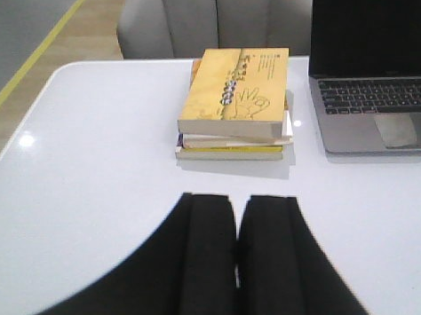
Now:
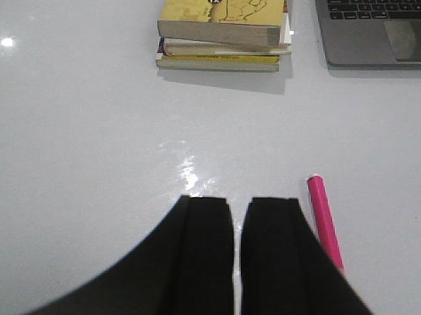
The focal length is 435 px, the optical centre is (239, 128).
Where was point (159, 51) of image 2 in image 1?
[178, 144]
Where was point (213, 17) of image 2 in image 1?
[225, 115]
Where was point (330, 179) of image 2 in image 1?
[333, 255]
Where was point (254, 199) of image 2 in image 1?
on the gripper
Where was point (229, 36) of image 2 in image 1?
[239, 131]
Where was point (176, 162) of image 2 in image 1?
hidden
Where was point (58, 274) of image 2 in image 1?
out of view
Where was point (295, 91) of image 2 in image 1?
[298, 177]
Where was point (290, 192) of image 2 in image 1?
hidden
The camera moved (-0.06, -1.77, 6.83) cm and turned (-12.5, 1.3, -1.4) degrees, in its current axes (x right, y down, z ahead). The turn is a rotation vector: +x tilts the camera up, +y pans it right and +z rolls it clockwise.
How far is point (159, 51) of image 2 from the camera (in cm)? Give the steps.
Same point in image 1: (178, 144)
Lens distortion: small
Without the rotation = (178, 144) rotated by (12.5, -1.3, 1.4) degrees = (168, 46)
Disparity in x = 168 − 159 = 9 px, too small to triangulate
Estimated depth ≈ 54.3 cm
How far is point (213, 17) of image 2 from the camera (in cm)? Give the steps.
Same point in image 1: (225, 115)
Lens distortion: small
Without the rotation = (225, 115) rotated by (12.5, -1.3, 1.4) degrees = (216, 17)
Disparity in x = 216 − 213 = 3 px, too small to triangulate
Estimated depth ≈ 51.0 cm
